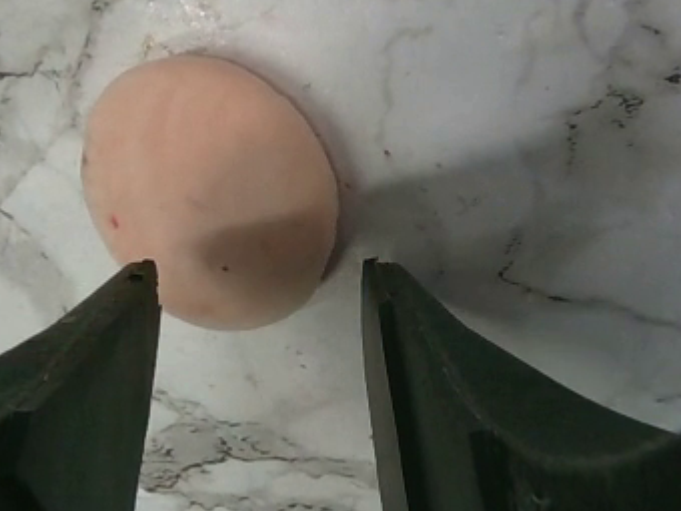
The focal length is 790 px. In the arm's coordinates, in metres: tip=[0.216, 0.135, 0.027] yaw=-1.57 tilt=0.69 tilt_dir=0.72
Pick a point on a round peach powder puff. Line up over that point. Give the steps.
Round peach powder puff: pixel (215, 189)
Spot straight below the gripper: (278, 270)
Error right in the image ~ -0.013 m
Error up in the image ~ 0.015 m
Image right, in the arm's axes = (cos(yaw), sin(yaw)) = (cos(-1.57), sin(-1.57)) = (0.001, -1.000)
Image up, in the arm's axes = (-sin(yaw), cos(yaw)) = (1.000, 0.001)
Move = error right * image right + error up * image up = -0.013 * (0.001, -1.000) + 0.015 * (1.000, 0.001) = (0.015, 0.013) m
Goal = tip + move = (0.216, 0.135) + (0.015, 0.013) = (0.231, 0.148) m
Distance to move = sqrt(0.015**2 + 0.013**2) = 0.01985 m
Lined up to begin with (within 0.02 m)? 0.01985 < 0.02, so yes
